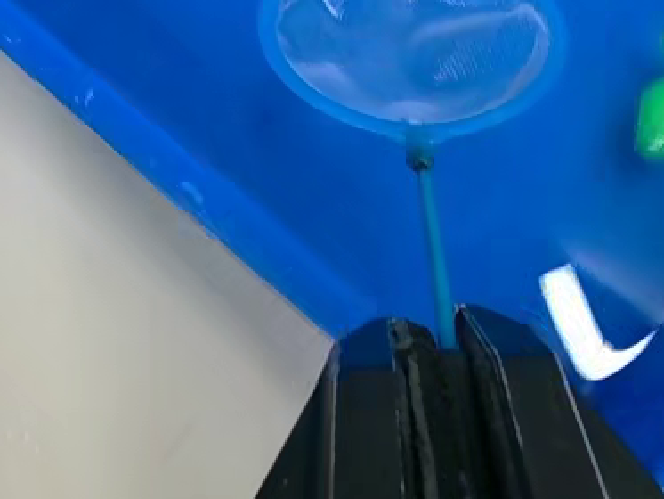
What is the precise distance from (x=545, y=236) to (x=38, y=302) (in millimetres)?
161

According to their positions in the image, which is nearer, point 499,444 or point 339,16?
point 499,444

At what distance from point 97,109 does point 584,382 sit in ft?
0.468

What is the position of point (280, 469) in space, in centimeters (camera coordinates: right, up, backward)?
(-0.5, -2.1, -6.6)

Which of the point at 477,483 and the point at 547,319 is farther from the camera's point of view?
the point at 547,319

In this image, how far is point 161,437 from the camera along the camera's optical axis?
212 mm

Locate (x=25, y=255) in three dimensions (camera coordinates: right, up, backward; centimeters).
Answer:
(-10.1, -0.2, -23.6)

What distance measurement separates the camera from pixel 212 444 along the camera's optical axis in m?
0.209

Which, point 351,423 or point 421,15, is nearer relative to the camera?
point 351,423

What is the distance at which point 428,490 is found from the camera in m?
0.063

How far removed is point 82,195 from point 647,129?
17.8 centimetres

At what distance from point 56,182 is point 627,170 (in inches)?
7.18

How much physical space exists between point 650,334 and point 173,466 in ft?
0.470

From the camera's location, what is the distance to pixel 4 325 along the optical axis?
0.760 ft

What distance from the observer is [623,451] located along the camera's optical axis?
2.45 inches

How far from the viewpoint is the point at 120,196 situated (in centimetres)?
23.3

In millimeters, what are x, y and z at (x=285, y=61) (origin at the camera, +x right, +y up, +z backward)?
(-11, 47, -178)

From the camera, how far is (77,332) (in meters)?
0.226

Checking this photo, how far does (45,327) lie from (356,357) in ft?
0.591

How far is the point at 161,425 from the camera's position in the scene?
0.700 feet

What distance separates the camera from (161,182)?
0.519 feet
